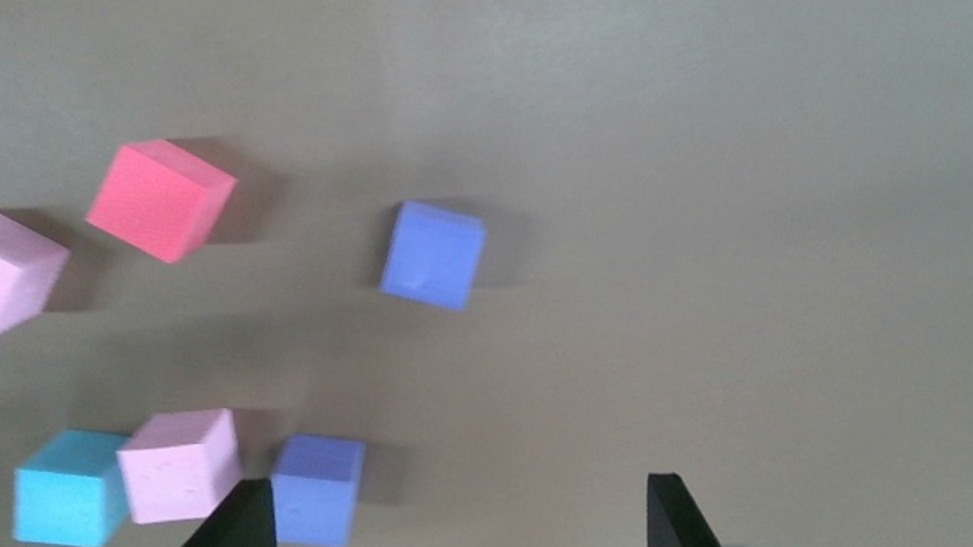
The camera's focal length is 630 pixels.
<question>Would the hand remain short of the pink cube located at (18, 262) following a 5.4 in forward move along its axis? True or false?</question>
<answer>True</answer>
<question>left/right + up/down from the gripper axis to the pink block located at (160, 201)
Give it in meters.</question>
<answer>Left: 0.215 m and up: 0.067 m</answer>
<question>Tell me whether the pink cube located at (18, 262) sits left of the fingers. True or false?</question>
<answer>True</answer>
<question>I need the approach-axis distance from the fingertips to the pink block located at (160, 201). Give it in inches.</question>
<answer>10.5 in</answer>
